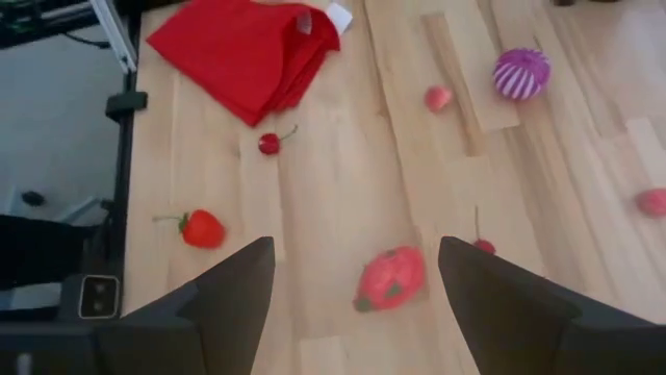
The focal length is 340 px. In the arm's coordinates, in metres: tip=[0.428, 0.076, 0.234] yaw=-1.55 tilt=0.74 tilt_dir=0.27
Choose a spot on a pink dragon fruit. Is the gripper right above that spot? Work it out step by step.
Pink dragon fruit: pixel (391, 278)
Spot straight below the gripper: (391, 288)
Gap right in the image ~ 0.000 m
Gap up in the image ~ 0.009 m
Image right, in the arm's axes = (cos(yaw), sin(yaw)) = (cos(-1.55), sin(-1.55)) = (0.021, -1.000)
Image up, in the arm's axes = (-sin(yaw), cos(yaw)) = (1.000, 0.021)
Move = gap right * image right + gap up * image up = 0.000 * (0.021, -1.000) + 0.009 * (1.000, 0.021) = (0.009, 0.000) m
Target = tip + move = (0.428, 0.076) + (0.009, 0.000) = (0.437, 0.076) m
Distance to move = sqrt(0.009**2 + 0.000**2) = 0.009 m
Lined up (within 0.02 m)? 0.009 < 0.02, so yes
